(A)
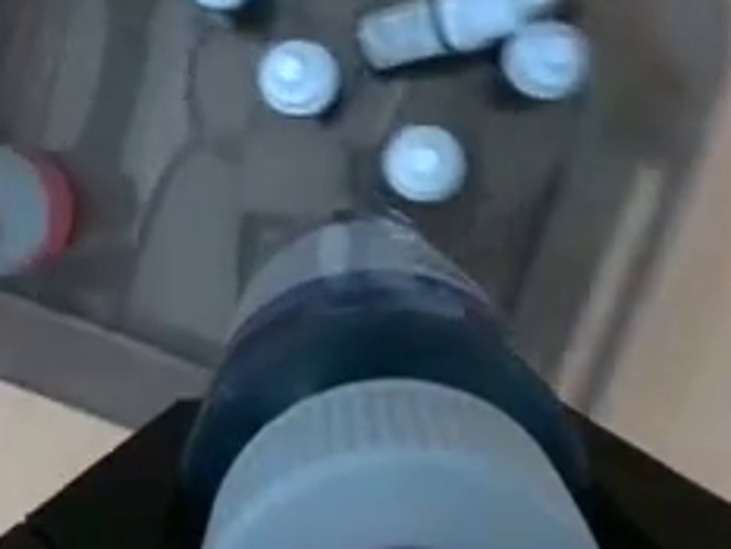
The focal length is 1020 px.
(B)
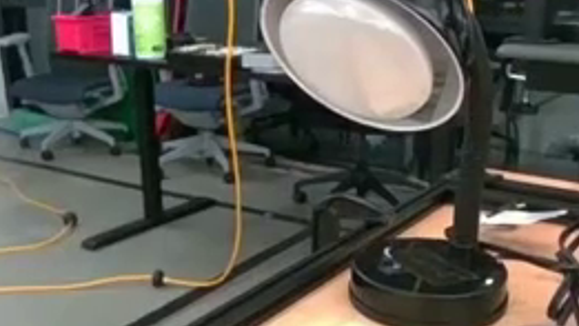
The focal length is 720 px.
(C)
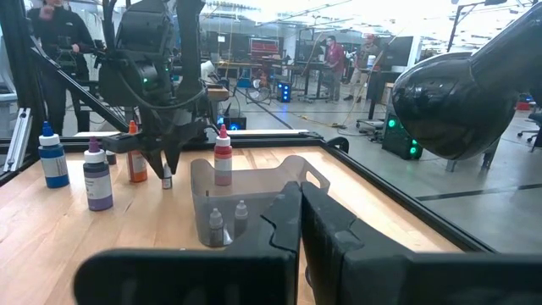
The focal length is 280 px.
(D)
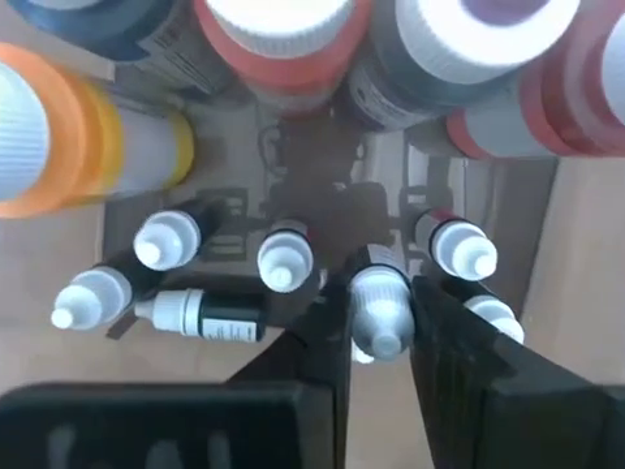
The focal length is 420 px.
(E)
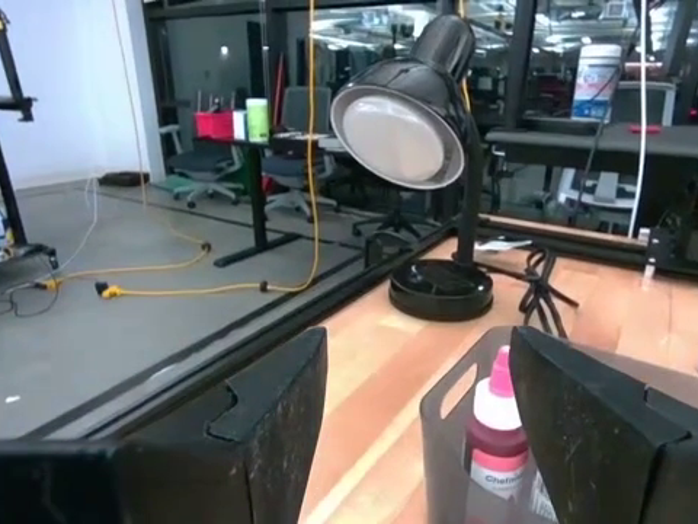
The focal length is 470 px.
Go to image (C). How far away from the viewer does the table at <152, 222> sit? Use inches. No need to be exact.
About 17 in.

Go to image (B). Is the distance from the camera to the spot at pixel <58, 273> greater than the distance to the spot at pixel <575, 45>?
yes

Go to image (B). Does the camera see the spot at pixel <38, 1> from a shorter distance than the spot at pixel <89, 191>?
no

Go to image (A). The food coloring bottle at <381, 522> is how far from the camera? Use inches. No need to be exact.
Somewhere near 3 in.

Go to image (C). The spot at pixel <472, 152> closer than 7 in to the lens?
no

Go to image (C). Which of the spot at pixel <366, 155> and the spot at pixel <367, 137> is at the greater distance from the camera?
The spot at pixel <367, 137>.

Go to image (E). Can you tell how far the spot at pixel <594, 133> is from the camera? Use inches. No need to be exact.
Depth: 41 in.

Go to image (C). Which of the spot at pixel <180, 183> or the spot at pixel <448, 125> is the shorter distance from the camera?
The spot at pixel <448, 125> sits closer.

